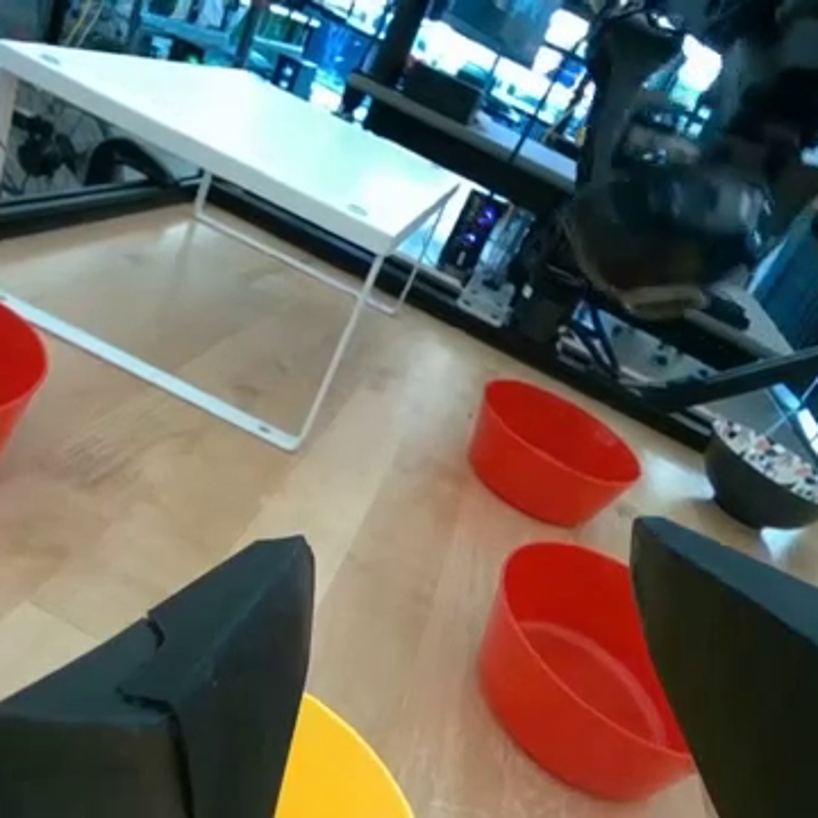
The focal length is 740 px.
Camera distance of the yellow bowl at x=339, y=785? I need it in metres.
0.210 m.

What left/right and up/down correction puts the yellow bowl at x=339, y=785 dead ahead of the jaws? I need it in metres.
Left by 0.027 m / down by 0.115 m.

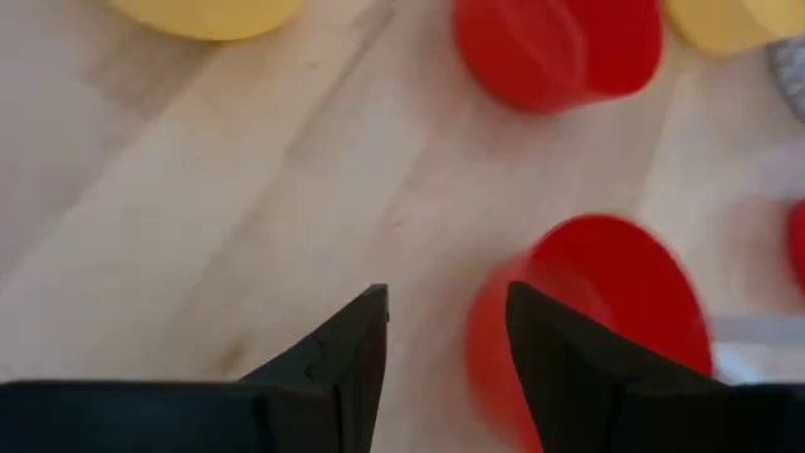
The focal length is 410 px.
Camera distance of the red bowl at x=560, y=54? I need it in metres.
0.245 m.

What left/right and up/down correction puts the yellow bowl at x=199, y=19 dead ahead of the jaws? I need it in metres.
Left by 0.084 m / up by 0.075 m.

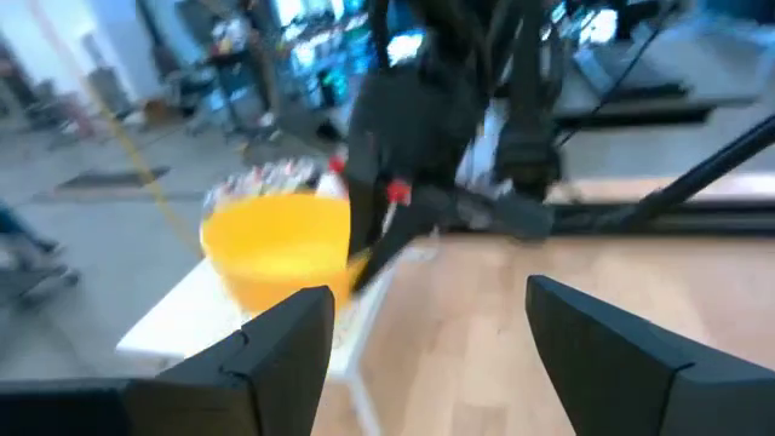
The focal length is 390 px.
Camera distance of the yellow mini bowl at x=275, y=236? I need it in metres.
0.308 m.

